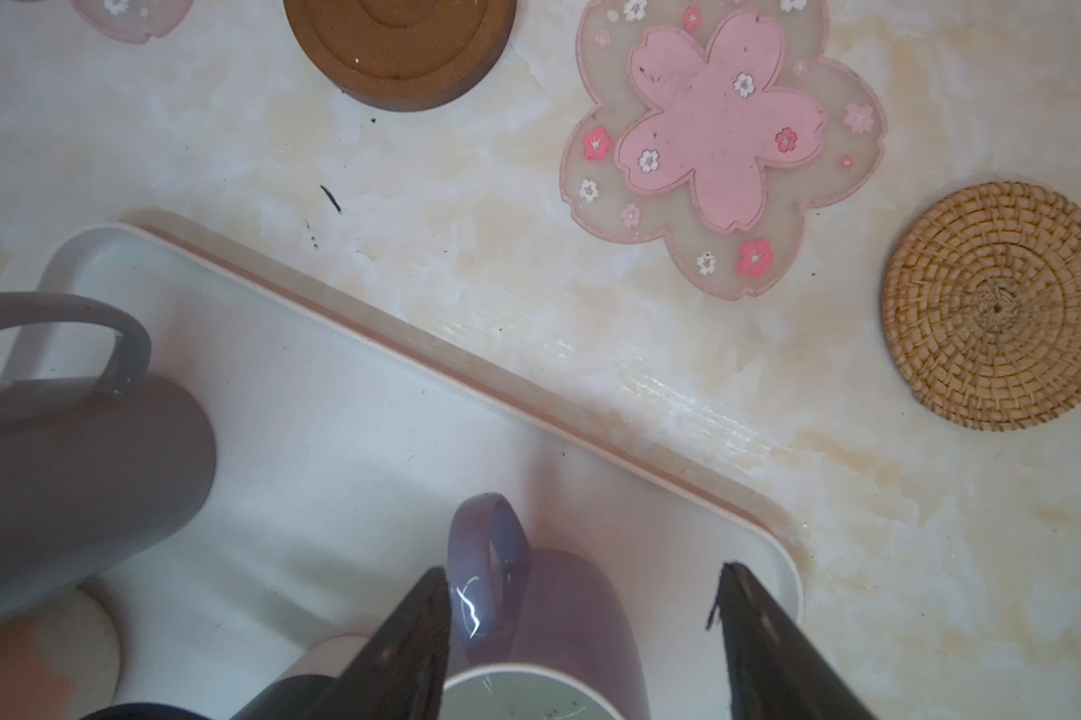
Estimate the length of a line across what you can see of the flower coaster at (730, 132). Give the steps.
Actual span ≈ 15.2 cm
Opposite edges: (577, 37), (862, 182)
Apparent span = sqrt((862 - 577)^2 + (182 - 37)^2) = 320 px
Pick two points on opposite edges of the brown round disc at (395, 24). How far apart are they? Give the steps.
Actual span ≈ 10.4 cm
Opposite edges: (290, 24), (512, 24)
Apparent span = 512 - 290 = 222 px
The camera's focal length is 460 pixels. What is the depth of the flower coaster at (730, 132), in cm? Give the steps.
Depth = focal length * actual span / apparent span = 460 * 15.2 / 320 = 21.9 cm
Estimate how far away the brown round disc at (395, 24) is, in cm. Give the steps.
Depth = focal length * actual span / apparent span = 460 * 10.4 / 222 = 21.5 cm
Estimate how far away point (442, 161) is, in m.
0.223
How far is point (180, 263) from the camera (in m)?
0.221
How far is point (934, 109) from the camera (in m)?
0.221
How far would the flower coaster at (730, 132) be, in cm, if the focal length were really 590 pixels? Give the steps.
Depth = focal length * actual span / apparent span = 590 * 15.2 / 320 = 28.0 cm
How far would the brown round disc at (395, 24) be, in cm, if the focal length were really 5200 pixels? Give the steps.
Depth = focal length * actual span / apparent span = 5200 * 10.4 / 222 = 243.6 cm
